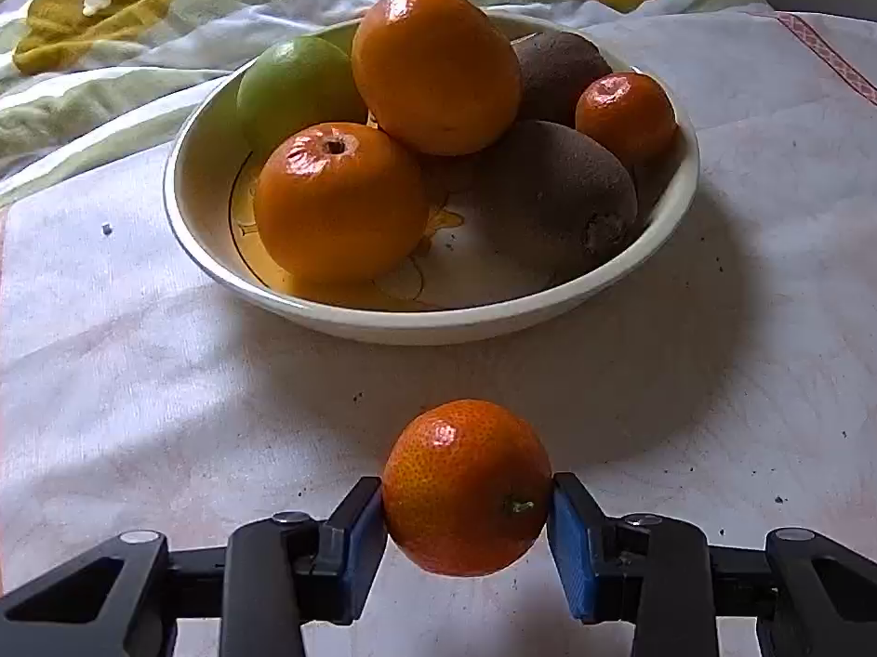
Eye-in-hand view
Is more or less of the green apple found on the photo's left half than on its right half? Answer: more
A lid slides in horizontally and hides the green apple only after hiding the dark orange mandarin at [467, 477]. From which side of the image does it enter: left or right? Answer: right
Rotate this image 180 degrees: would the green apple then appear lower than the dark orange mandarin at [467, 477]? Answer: yes
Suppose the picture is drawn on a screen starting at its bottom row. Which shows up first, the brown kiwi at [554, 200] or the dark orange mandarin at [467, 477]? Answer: the dark orange mandarin
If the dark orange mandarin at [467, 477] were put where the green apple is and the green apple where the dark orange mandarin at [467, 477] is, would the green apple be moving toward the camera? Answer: yes
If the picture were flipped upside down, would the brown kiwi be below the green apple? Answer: no
